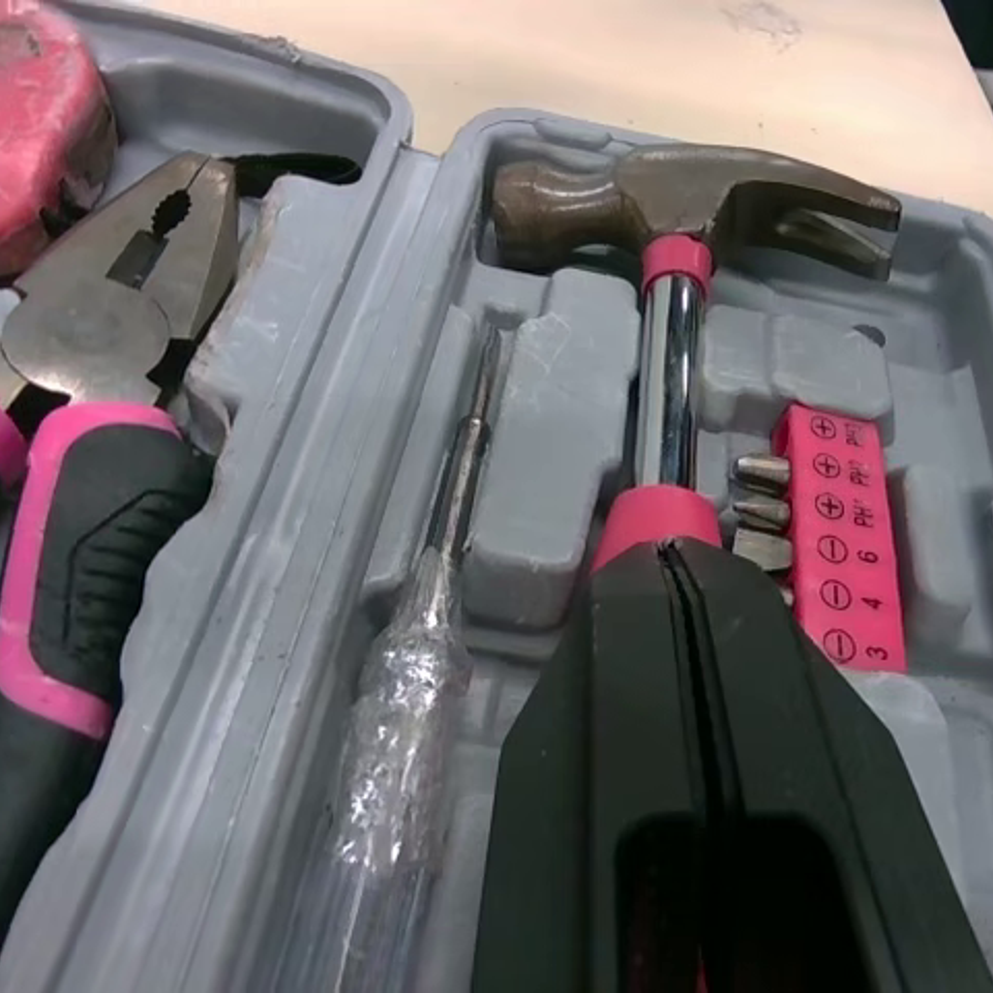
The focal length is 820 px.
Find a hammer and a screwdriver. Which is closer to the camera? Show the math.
Hammer: pixel (677, 205), depth ≈ 14.9 cm
Screwdriver: pixel (365, 888), depth ≈ 9.4 cm
Comparison: 9.4 < 14.9
Closer: screwdriver
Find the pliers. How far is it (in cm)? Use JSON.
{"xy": [89, 356], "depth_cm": 12.0}
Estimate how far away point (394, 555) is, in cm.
11.3
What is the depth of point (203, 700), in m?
0.10
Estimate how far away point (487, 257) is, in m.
0.15
